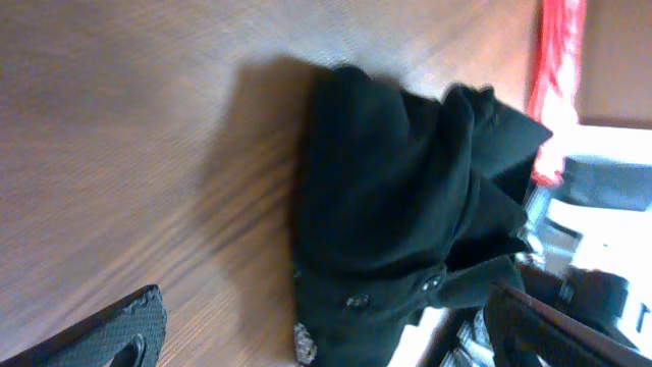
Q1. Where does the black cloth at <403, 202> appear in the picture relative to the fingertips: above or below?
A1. above

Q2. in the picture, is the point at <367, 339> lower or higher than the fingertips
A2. lower

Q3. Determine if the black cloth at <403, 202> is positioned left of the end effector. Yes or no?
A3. no

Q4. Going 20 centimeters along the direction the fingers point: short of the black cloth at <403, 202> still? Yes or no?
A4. no

